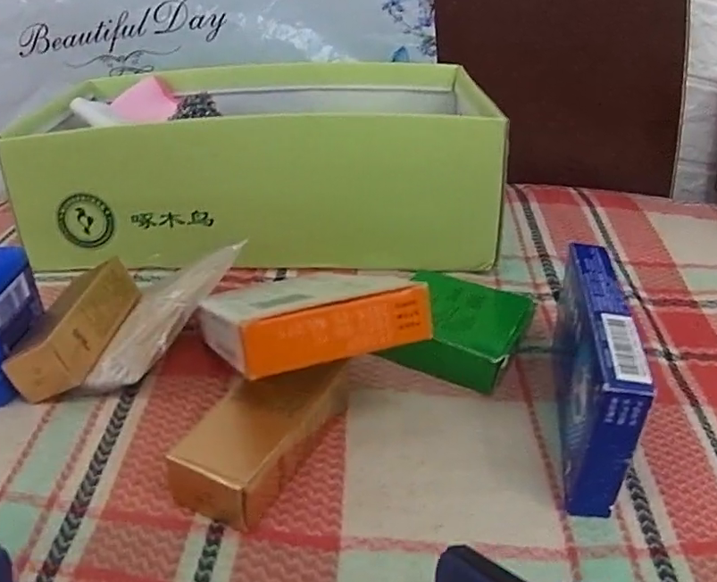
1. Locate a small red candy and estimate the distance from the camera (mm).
I can't find the small red candy in this picture.
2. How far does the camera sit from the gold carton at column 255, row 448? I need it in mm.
about 213 mm
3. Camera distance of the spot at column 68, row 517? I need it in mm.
about 205 mm
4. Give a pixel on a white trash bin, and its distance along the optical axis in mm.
I can't find the white trash bin in this picture.
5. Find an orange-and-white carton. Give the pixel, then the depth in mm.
column 318, row 328, 214 mm
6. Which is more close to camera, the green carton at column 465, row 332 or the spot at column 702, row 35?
the green carton at column 465, row 332
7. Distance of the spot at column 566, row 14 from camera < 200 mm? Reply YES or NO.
NO
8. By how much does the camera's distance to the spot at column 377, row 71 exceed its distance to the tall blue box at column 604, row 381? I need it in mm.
about 270 mm
